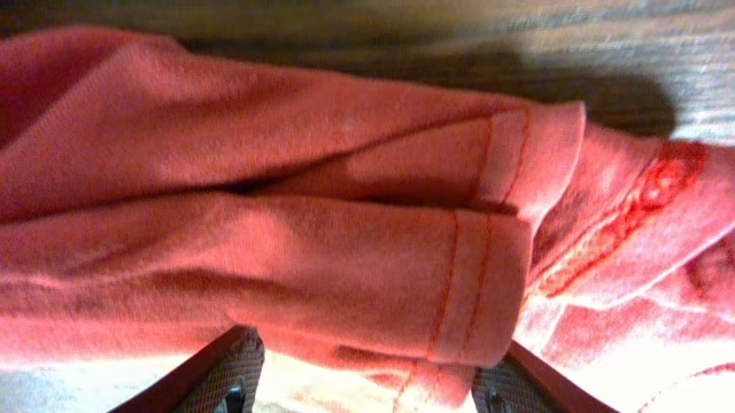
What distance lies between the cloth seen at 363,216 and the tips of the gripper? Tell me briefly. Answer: 4.2cm from the fingertips.
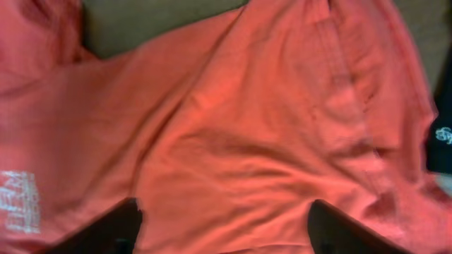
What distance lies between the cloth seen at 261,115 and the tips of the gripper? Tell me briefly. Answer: 16.6cm from the fingertips.
